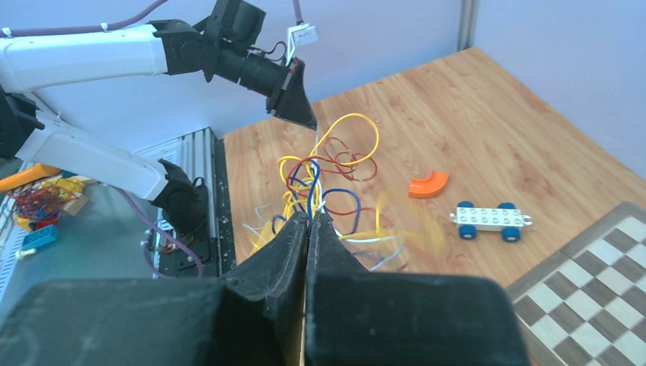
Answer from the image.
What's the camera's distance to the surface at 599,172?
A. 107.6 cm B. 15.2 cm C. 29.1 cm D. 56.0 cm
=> D. 56.0 cm
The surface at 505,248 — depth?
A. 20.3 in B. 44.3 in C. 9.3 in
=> A. 20.3 in
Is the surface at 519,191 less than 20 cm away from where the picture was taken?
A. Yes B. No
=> B. No
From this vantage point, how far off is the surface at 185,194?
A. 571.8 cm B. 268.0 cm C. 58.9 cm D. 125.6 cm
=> C. 58.9 cm
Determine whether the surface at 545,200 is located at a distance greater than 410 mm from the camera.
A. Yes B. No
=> A. Yes
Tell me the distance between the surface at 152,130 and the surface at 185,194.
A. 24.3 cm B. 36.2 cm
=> B. 36.2 cm
